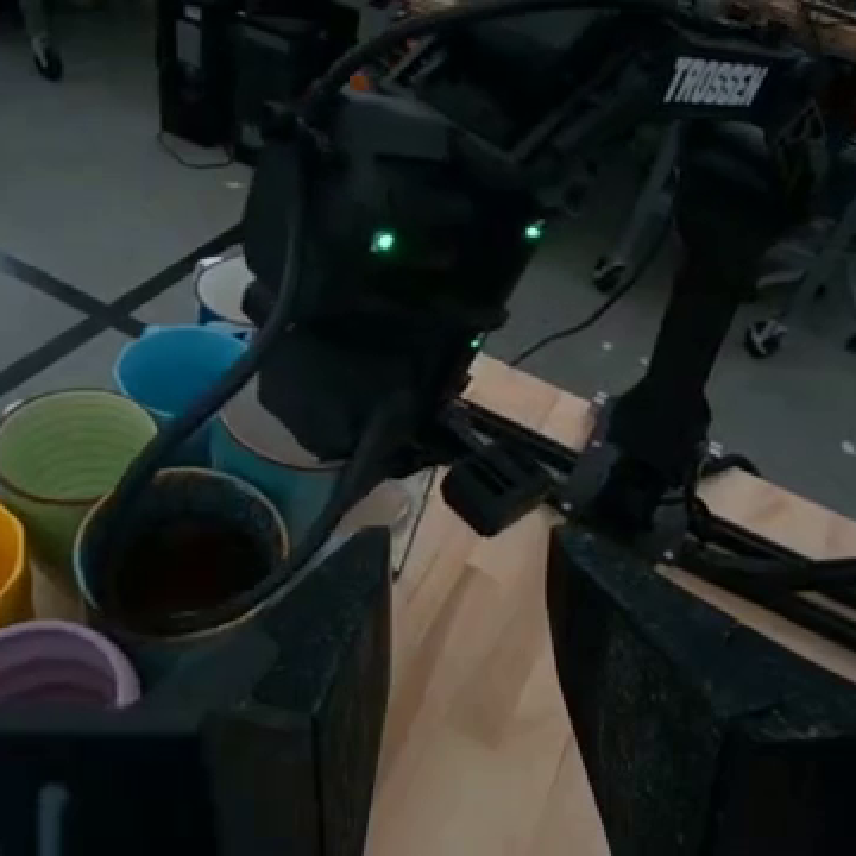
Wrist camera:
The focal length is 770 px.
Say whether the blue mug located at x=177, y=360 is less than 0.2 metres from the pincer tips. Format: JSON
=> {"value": false}
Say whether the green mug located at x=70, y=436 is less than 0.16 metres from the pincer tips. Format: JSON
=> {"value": false}
